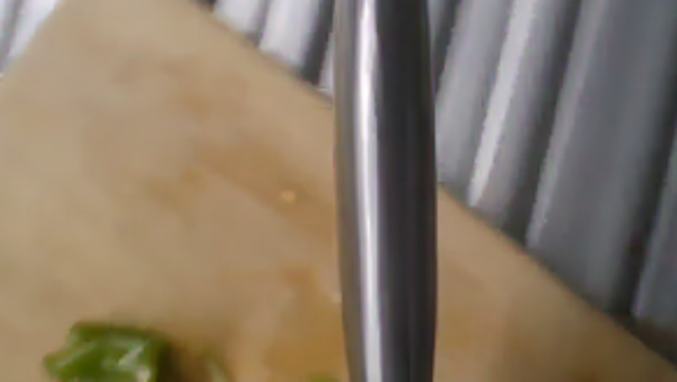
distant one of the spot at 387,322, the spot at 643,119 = spot at 643,119
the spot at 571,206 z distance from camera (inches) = 14
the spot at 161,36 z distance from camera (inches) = 13
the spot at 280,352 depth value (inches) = 13
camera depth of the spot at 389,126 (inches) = 6
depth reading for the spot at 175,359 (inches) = 13
